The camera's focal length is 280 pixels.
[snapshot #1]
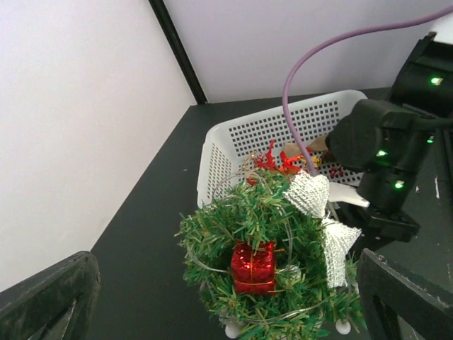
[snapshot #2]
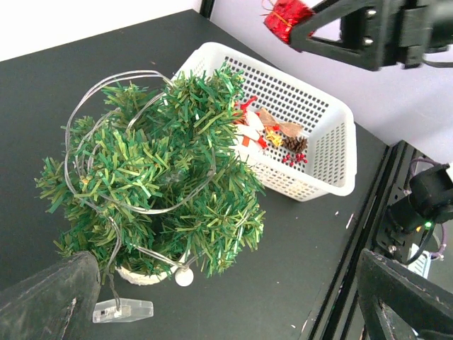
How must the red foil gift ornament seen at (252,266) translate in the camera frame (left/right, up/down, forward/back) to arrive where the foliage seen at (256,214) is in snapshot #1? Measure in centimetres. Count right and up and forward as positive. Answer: (0.2, 4.4, -0.8)
